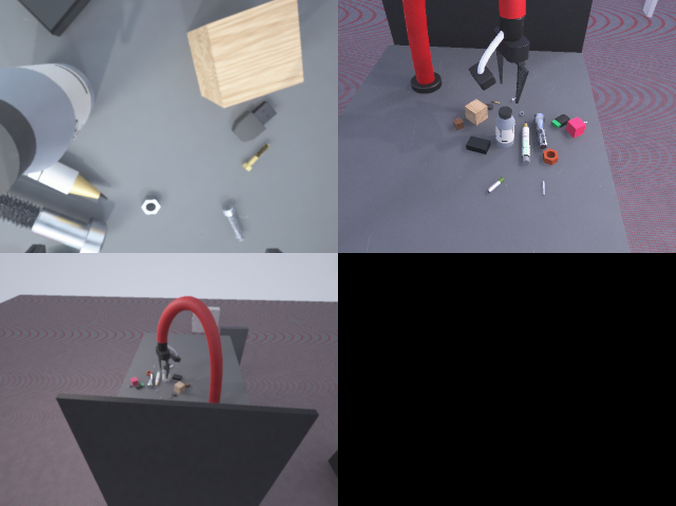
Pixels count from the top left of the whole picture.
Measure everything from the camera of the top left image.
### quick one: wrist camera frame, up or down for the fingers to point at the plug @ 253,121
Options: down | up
up

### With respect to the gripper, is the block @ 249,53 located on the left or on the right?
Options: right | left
right

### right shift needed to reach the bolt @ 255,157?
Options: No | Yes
Yes

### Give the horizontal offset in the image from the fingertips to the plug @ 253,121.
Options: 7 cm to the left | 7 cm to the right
7 cm to the right

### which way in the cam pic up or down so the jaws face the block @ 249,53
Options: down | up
up

